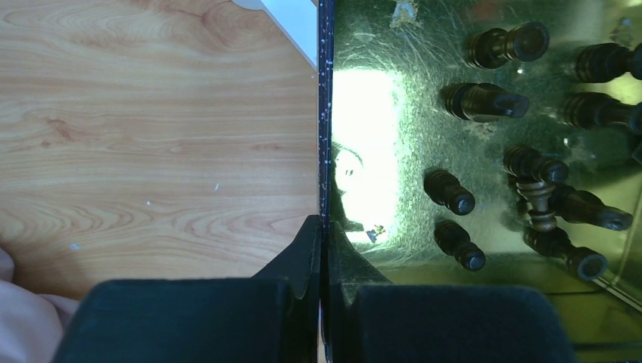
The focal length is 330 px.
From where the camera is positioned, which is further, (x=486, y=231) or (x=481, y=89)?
(x=486, y=231)

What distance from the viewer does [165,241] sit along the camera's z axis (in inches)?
11.58

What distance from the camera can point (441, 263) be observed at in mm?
159

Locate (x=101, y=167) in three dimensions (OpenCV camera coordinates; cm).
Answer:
(-19.9, -1.5, 28.6)

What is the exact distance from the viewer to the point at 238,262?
0.968ft

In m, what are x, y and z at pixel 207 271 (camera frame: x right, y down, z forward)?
(-0.109, 0.080, 0.298)

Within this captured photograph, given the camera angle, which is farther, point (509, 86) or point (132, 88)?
point (132, 88)

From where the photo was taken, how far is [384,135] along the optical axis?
14.4 centimetres

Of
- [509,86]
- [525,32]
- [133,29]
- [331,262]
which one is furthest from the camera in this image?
[133,29]

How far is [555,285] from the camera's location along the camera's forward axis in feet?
0.524

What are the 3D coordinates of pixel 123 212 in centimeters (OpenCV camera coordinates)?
(-18.2, 2.5, 29.1)

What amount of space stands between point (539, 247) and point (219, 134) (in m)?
0.242

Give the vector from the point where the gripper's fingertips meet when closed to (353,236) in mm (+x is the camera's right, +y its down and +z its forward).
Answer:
(14, 6, 7)

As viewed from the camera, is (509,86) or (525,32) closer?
(525,32)

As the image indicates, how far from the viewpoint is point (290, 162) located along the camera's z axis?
28.1 cm

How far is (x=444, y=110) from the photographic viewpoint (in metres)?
0.141

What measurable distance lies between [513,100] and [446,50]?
37mm

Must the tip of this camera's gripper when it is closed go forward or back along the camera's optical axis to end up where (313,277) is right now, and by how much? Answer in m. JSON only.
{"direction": "back", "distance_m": 0.068}

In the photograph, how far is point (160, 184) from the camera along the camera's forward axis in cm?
28.7

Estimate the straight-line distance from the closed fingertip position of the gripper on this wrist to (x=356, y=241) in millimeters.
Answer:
19

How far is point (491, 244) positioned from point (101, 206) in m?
0.312

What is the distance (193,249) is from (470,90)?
0.852 feet

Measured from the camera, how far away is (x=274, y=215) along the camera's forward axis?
0.288 m

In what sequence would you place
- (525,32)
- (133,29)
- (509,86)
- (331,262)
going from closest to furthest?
(331,262)
(525,32)
(509,86)
(133,29)

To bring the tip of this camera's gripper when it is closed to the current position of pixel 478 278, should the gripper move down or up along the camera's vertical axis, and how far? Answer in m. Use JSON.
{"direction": "down", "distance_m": 0.028}

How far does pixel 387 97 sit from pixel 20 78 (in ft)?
1.065

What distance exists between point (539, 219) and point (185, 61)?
276mm
